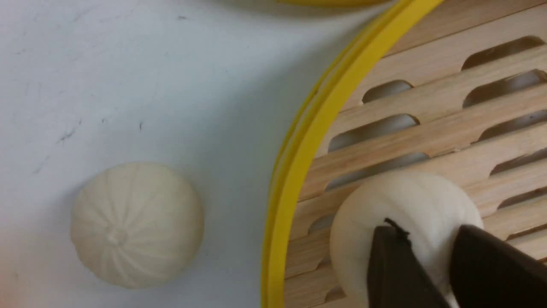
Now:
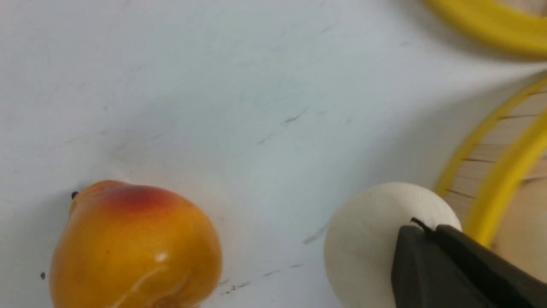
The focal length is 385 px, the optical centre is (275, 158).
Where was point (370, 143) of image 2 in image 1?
[188, 146]
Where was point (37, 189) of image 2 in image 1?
out of view
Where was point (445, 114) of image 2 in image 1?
[276, 92]
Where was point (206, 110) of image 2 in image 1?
out of view
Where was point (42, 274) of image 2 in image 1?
out of view
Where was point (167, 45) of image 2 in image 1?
out of view
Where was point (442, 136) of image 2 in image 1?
[278, 122]
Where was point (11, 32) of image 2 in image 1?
out of view
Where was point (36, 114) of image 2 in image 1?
out of view
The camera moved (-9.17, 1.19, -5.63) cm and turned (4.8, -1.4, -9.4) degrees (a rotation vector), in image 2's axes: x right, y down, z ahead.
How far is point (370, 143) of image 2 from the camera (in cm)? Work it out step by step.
In image 1: (188, 146)
Lens distortion: small
With the camera's turn undone = (188, 146) rotated by (-4.8, 1.4, 9.4) degrees = (198, 165)
Disparity in x = 198 − 370 = -172 px
Pixels from centre = 198 − 275 = -77 px
Depth = (focal length × move right − pixels from centre × move ahead) / disparity = (385 × (-9.17) − (-77) × (-5.63)) / (-172) = (-3530.45 − 433.51) / (-172) = -3963.96 / (-172) = 23.0 cm
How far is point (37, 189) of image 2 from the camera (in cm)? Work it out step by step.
In image 1: out of view, so can't triangulate
Estimated depth ≈ 24.2 cm
